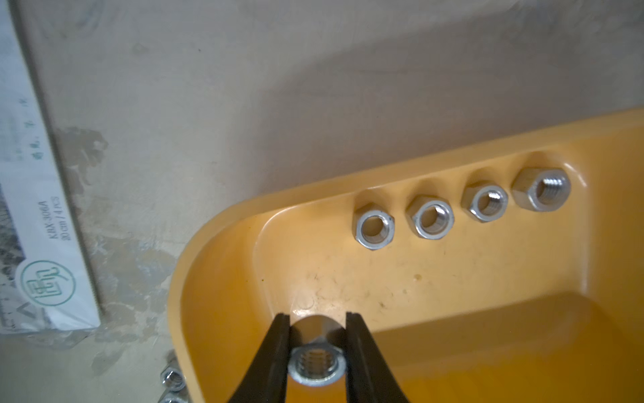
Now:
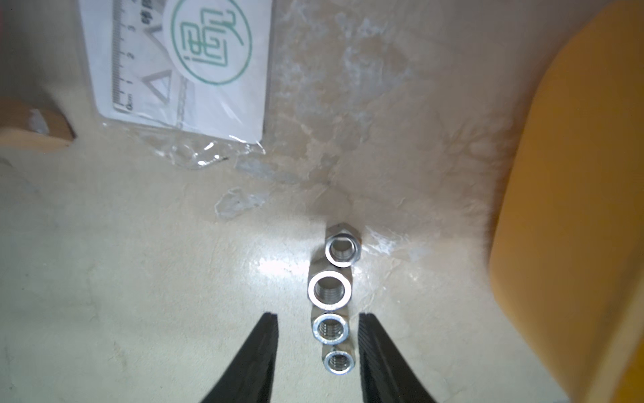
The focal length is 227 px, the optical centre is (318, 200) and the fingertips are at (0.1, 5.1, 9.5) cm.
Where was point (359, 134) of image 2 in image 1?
[163, 302]
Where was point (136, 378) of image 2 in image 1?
out of view
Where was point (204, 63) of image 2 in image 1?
[47, 297]
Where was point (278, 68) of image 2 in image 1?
[100, 278]
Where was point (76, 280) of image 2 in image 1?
out of view
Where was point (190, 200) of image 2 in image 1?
[72, 366]
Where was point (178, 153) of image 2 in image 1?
[55, 342]
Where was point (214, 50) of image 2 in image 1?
[51, 288]
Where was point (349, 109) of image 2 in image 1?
[151, 290]
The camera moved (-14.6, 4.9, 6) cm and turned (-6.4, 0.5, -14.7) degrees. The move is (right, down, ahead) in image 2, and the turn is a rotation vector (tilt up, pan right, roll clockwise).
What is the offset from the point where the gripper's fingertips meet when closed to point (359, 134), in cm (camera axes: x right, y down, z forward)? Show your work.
Same point in image 1: (163, 302)
Lens distortion: small
Without the rotation = (163, 302) rotated by (6.4, -0.5, 14.7) degrees = (148, 233)
Parallax in x = 148 - 359 = -211 px
Pixels from centre = 148 - 318 = -170 px
Depth = (focal length × move right - pixels from centre × move ahead) / parallax = (227 × (-14.6) - (-170) × 6) / (-211) = (-3314.2 - (-1020)) / (-211) = -2294.2 / (-211) = 10.9 cm
Right of the camera ≈ 2.0 cm
Down from the camera ≈ -2.9 cm
Offset = (right, down, depth) - fingertips = (2.0, -2.9, 10.9) - (0.1, 5.1, 9.5) = (1.9, -8.0, 1.4) cm
Would closing now pinch that exact spot? no
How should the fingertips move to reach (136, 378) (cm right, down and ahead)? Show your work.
Same point in image 1: out of view, so can't triangulate
Depth ≈ 16.6 cm
Right of the camera ≈ -13.4 cm
Down from the camera ≈ 12.3 cm
Offset = (right, down, depth) - fingertips = (-13.4, 12.3, 16.6) - (0.1, 5.1, 9.5) = (-13.5, 7.2, 7.1) cm
Would closing now pinch that exact spot? no
